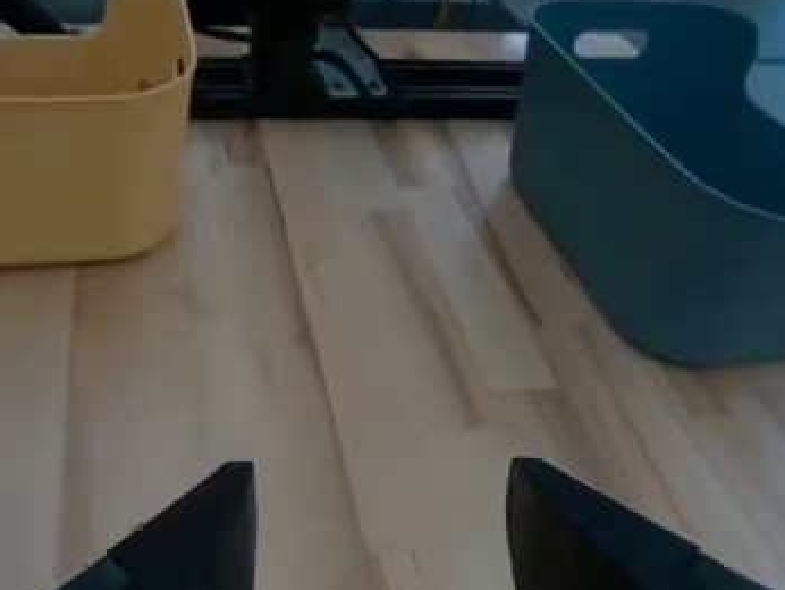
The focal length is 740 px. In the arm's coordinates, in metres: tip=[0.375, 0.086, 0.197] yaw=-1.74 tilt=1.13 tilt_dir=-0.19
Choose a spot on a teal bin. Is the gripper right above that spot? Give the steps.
Teal bin: pixel (733, 253)
Spot straight below the gripper: below the image
Offset right in the image: about 0.216 m
Offset up in the image: about 0.235 m
Image right, in the arm's axes = (cos(yaw), sin(yaw)) = (cos(-1.74), sin(-1.74)) = (-0.168, -0.986)
Image up, in the arm's axes = (-sin(yaw), cos(yaw)) = (0.986, -0.168)
Move = offset right * image right + offset up * image up = 0.216 * (-0.168, -0.986) + 0.235 * (0.986, -0.168) = (0.195, -0.252) m
Goal = tip + move = (0.375, 0.086) + (0.195, -0.252) = (0.570, -0.166) m
Length of the move = sqrt(0.195^2 + (-0.252)^2) = 0.319 m
Lined up (within 0.02 m)? 0.319 >= 0.02, so no
